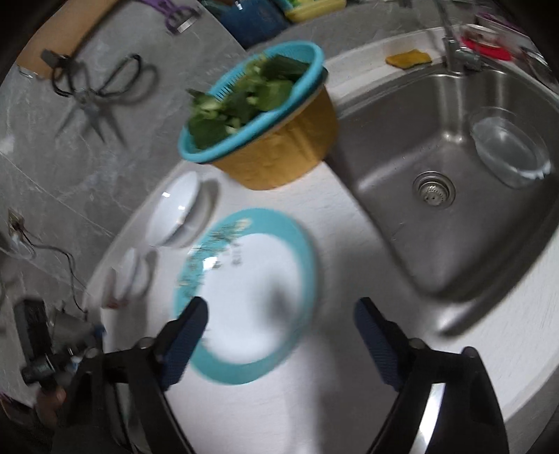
(1) Which is nearer to the camera, would you say: point column 264, row 366 or point column 413, row 195?
Solution: Point column 264, row 366, I think.
(2) Find the distance between point column 118, row 182 and point column 421, row 197.
Solution: About 741 millimeters.
(3) Depth estimate for point column 257, row 120, please.
Solution: About 195 millimeters.
